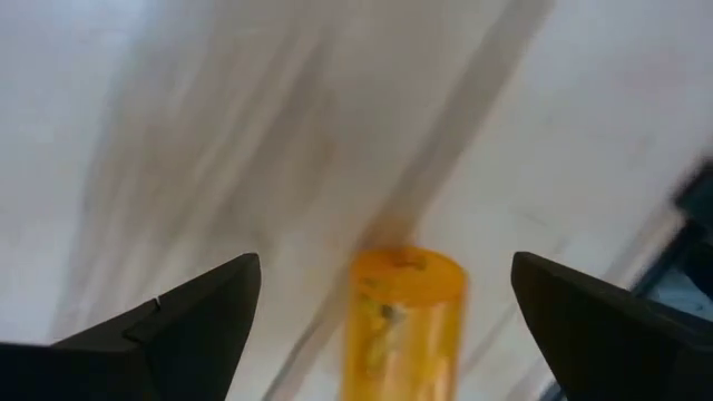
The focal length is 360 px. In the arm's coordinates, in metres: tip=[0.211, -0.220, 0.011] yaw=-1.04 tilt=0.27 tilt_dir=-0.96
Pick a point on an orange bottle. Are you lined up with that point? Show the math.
Orange bottle: pixel (407, 282)
Where the gripper would land: (362, 225)
Offset right in the image ~ 0.009 m
Offset up in the image ~ -0.012 m
Image right, in the arm's axes = (cos(yaw), sin(yaw)) = (cos(-1.04), sin(-1.04)) = (0.506, -0.862)
Image up, in the arm's axes = (-sin(yaw), cos(yaw)) = (0.862, 0.506)
Move = offset right * image right + offset up * image up = 0.009 * (0.506, -0.862) + (-0.012) * (0.862, 0.506) = (-0.006, -0.014) m
Goal = tip + move = (0.211, -0.220) + (-0.006, -0.014) = (0.205, -0.234) m
Distance to move = sqrt((-0.006)**2 + (-0.014)**2) = 0.015 m
Lined up (within 0.02 m)? 0.015 < 0.02, so yes
